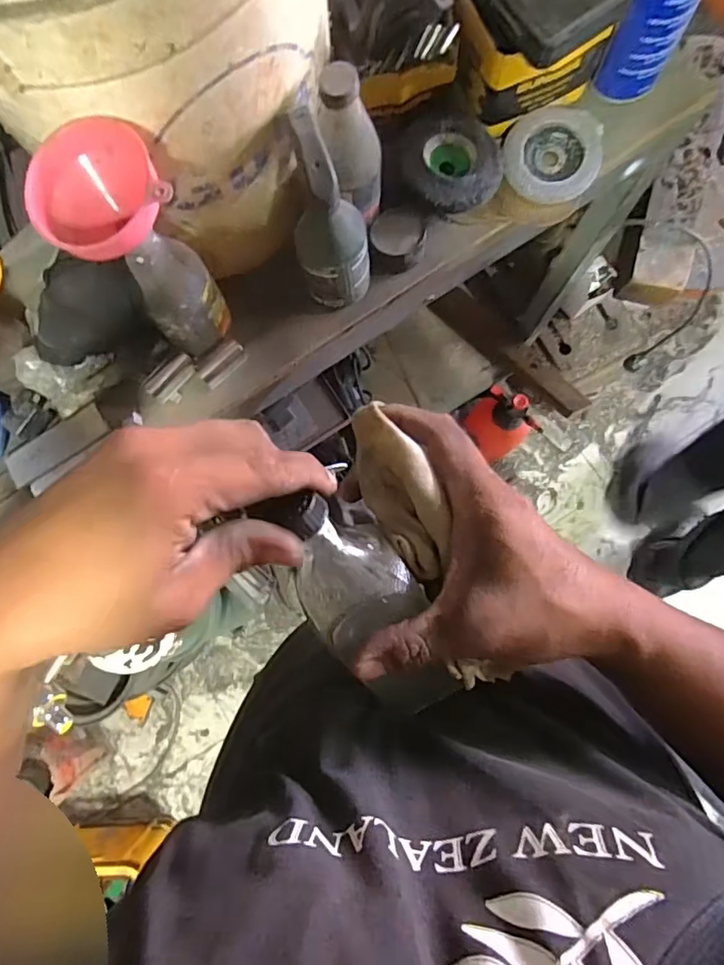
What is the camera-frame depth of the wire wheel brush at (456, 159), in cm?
51.7
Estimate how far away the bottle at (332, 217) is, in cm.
46.5
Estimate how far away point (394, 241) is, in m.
0.518
